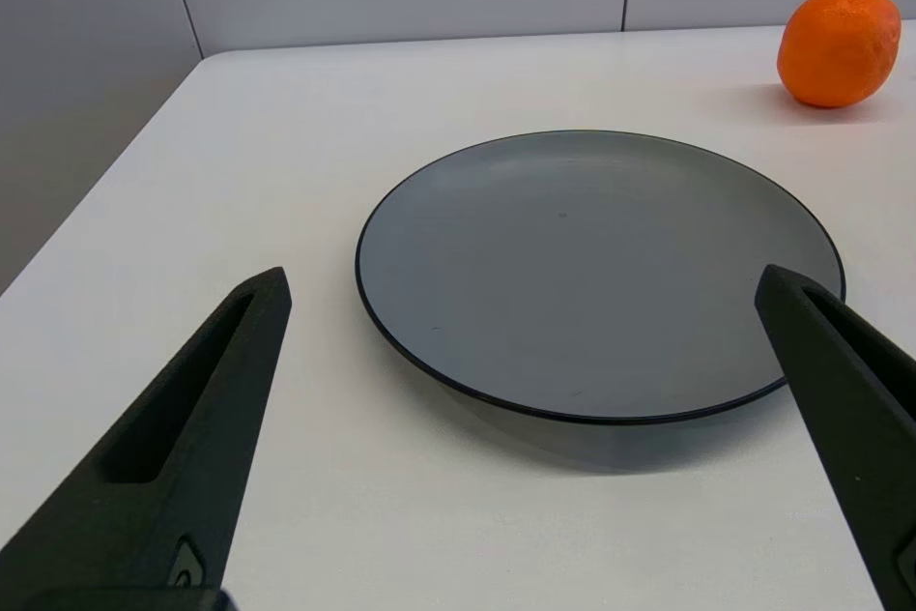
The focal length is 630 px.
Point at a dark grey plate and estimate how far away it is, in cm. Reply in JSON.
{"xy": [600, 275], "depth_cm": 30.4}
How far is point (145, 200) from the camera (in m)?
0.382
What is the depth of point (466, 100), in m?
0.481
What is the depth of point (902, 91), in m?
0.466
